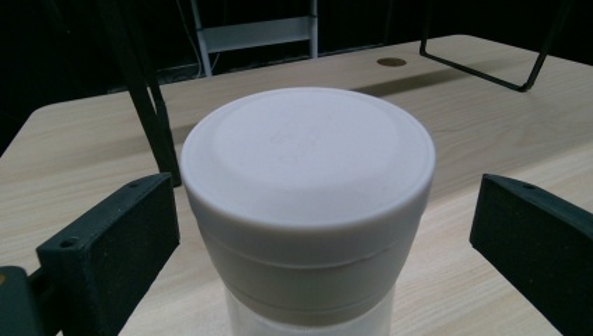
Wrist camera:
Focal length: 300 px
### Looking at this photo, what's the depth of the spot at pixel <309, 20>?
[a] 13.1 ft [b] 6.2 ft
b

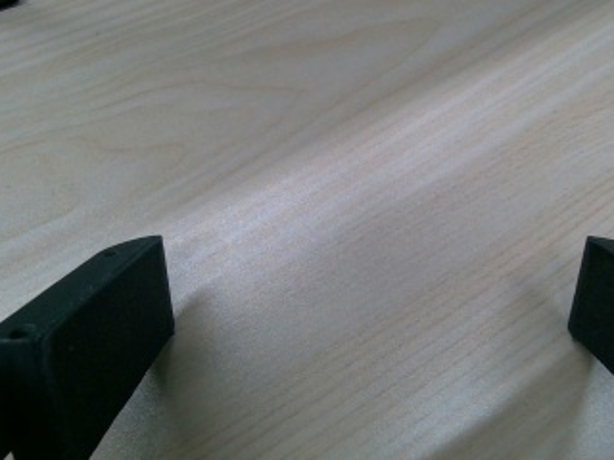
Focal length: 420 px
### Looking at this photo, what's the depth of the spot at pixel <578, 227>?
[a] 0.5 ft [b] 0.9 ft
a

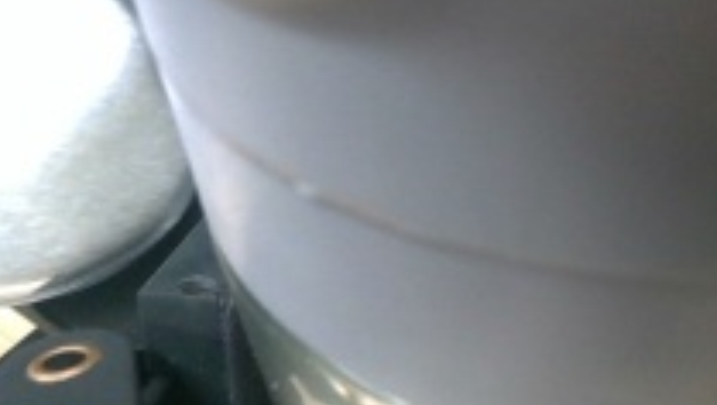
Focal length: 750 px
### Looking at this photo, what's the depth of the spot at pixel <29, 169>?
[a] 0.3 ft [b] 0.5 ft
b

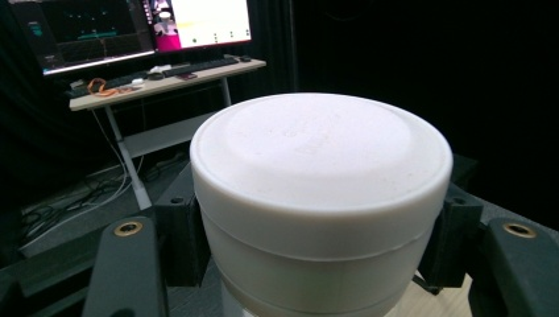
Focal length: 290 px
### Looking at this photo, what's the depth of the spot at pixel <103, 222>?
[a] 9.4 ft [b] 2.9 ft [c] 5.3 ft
c

